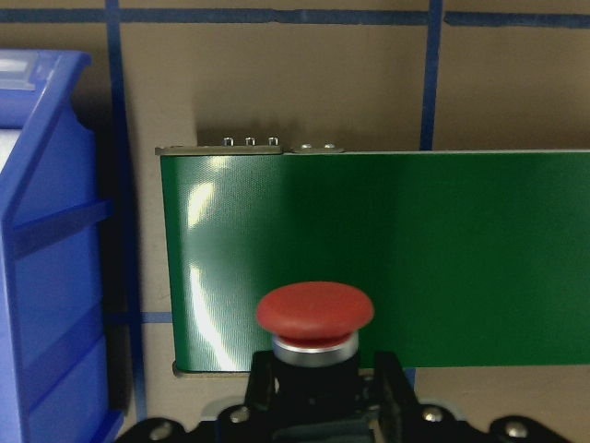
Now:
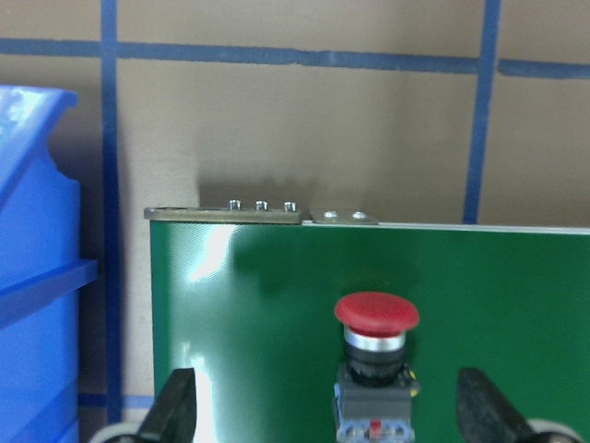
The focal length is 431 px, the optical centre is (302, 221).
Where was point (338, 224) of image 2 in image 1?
[312, 153]
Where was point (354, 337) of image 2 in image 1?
moved
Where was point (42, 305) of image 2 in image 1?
[76, 231]
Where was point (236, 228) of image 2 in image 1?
[231, 159]
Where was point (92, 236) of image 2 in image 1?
[108, 179]
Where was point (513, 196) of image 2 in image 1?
[461, 129]
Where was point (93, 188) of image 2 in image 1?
[106, 137]
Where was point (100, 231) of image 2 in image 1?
[114, 173]
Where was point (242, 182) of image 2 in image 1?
[233, 126]
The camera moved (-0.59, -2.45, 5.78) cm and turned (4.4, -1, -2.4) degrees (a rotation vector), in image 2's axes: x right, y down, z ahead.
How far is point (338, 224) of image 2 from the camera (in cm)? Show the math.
In image 1: (312, 153)
Lens distortion: small
Without the rotation = (312, 153) rotated by (-4.4, 1, 2.4) degrees = (322, 187)
Parallax in y = 187 - 224 = -37 px
Pixels from centre = 187 - 221 = -34 px
Depth = (focal length * move down - pixels from centre * move ahead) / parallax = (431 * (-2.45) - (-34) * 5.78) / (-37) = (-1055.95 - (-196.52)) / (-37) = -859.43 / (-37) = 23.2 cm
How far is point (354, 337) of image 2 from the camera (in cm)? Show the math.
In image 1: it moved, so can't triangulate
Depth ~ 22.9 cm
